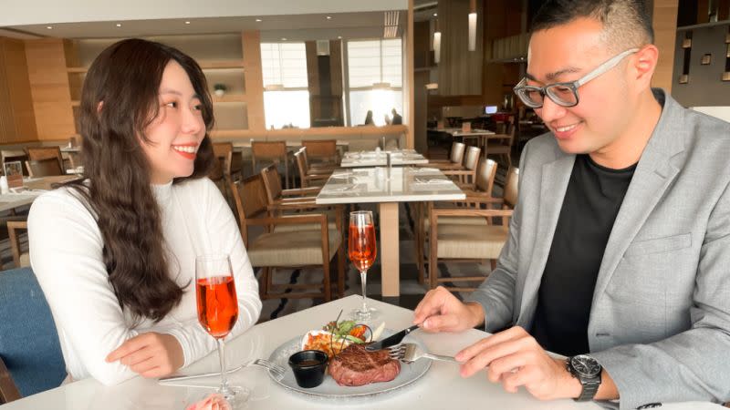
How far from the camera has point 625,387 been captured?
0.88 metres

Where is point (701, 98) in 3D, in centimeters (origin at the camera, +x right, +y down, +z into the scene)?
(797, -252, 1147)

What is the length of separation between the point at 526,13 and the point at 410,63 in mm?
9684

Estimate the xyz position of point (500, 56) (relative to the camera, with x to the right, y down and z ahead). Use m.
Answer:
(4.44, -4.89, 15.85)

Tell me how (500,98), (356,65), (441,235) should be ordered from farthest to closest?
(500,98)
(356,65)
(441,235)

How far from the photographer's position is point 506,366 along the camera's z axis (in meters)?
0.83

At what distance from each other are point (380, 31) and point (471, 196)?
6.56 meters

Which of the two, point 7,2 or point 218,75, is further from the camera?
point 218,75

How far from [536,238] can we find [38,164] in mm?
5534

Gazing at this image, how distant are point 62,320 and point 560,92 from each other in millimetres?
1208

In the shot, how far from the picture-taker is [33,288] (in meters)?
1.35

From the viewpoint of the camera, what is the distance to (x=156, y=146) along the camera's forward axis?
1289mm

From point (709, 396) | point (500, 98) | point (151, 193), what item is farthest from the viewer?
point (500, 98)

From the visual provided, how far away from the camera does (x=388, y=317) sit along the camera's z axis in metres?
1.25

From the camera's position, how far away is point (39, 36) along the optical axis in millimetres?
9281

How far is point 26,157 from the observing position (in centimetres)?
720

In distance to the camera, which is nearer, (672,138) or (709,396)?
(709,396)

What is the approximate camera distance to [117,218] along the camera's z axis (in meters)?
1.24

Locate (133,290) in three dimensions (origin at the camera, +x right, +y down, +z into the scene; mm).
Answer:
(-581, 214, 1215)

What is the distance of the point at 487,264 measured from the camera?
418 centimetres

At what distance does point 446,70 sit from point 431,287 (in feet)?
45.9

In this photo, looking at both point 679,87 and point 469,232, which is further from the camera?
point 679,87

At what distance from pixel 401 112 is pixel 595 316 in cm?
883
